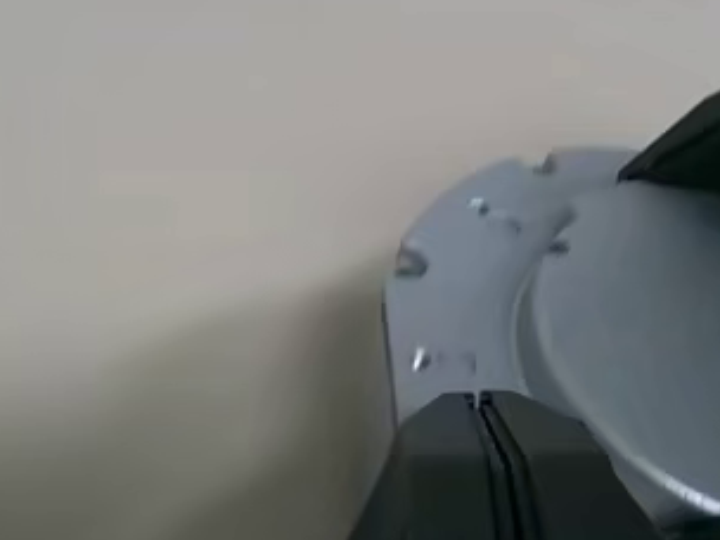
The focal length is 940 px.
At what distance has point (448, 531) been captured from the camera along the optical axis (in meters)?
0.066

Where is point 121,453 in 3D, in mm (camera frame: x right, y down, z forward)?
(-37, 29, 145)

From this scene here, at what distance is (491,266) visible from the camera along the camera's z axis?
0.135 m

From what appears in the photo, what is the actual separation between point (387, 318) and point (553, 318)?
0.022 meters

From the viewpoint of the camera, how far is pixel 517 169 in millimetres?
154

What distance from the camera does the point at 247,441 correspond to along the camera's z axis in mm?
151

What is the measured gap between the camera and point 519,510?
68mm

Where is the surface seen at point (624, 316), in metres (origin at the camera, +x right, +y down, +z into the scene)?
(0.035, 0.006, 0.122)

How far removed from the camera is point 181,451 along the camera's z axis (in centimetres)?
14.7

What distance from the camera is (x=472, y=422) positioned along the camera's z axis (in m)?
0.089

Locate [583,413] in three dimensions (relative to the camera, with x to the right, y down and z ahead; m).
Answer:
(0.026, 0.017, 0.108)

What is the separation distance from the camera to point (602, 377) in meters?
0.113

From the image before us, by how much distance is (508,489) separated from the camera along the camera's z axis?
2.81 inches

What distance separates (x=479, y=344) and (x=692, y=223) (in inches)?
1.66

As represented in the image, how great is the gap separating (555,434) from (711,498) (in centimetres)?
3.3
